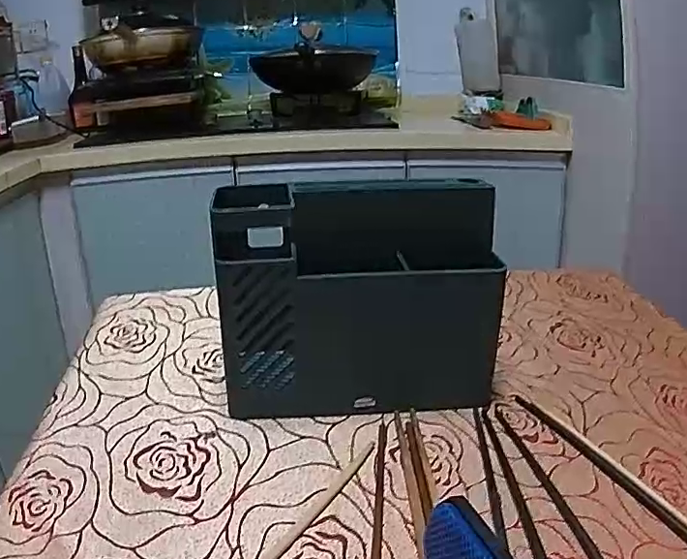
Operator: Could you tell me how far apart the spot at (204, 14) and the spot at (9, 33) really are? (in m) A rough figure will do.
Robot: It's about 0.6 meters.
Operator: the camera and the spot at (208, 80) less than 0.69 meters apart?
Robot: nope
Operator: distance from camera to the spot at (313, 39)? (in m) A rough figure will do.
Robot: Roughly 1.4 meters.
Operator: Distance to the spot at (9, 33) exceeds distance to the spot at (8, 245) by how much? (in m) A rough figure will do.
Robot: About 0.4 meters further away.
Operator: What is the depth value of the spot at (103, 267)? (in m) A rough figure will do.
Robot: Estimated at 1.3 meters.
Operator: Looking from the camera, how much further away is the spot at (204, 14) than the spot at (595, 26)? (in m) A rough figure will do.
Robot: 0.5 meters.
